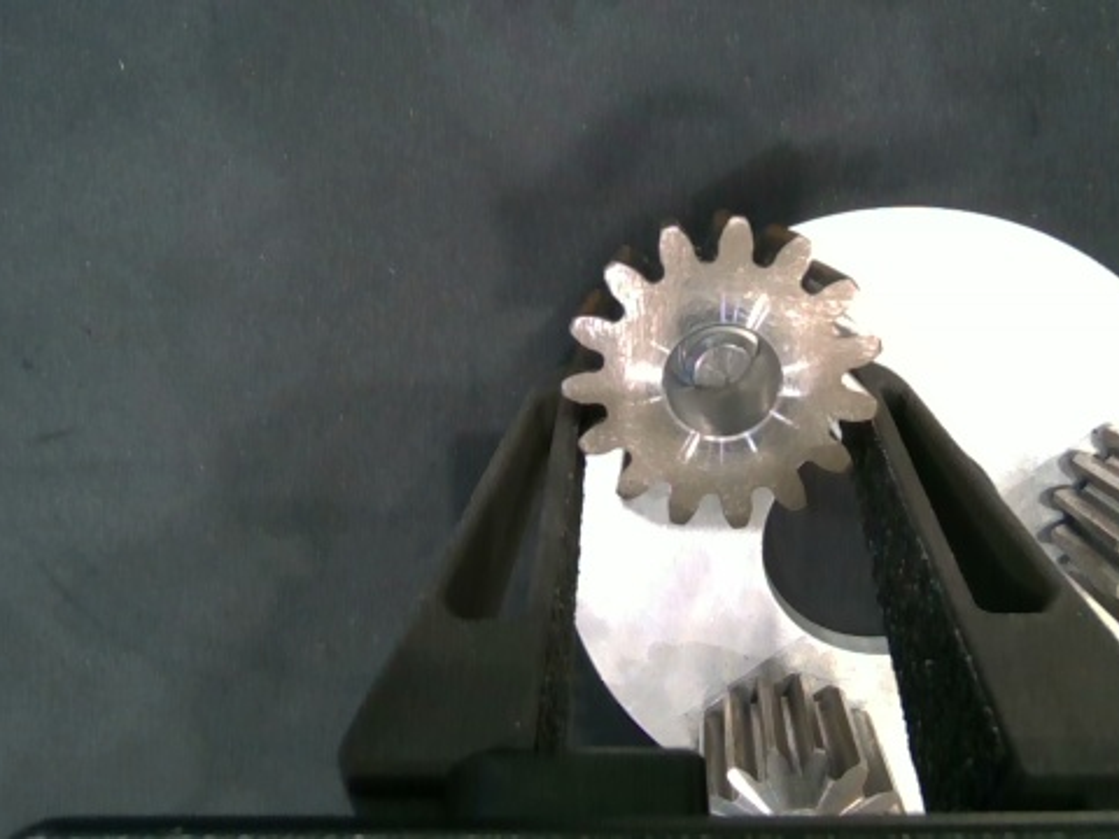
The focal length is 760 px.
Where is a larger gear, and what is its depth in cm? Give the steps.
Location: (719, 402)
Endpoints: (664, 482), (791, 238)
Size in the image = √((791 − 664)² + (482 − 238)²) = 275 px
Physical size ≈ 3.7 cm
Distance = focal length × physical size ÷ size in the image = 760 × 3.7 ÷ 275 = 10.2 cm
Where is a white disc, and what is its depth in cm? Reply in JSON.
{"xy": [1005, 304], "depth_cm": 14.5}
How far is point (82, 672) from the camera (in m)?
0.190
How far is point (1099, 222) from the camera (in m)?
0.145
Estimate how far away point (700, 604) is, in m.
0.165
